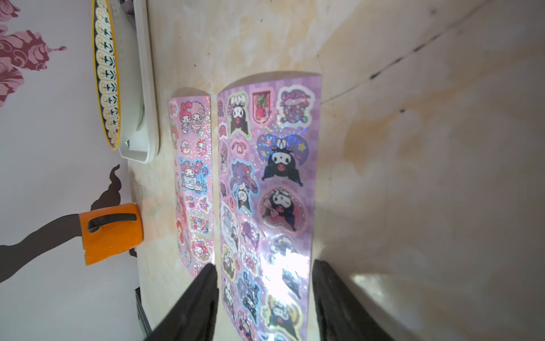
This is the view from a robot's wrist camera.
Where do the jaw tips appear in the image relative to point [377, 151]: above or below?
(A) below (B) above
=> A
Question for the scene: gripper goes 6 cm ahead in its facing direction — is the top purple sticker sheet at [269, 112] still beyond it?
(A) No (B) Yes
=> A
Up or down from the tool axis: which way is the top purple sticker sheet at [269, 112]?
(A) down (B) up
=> B
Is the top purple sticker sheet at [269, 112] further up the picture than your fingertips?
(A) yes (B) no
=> A
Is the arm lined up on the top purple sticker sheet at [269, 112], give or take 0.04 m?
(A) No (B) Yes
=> A
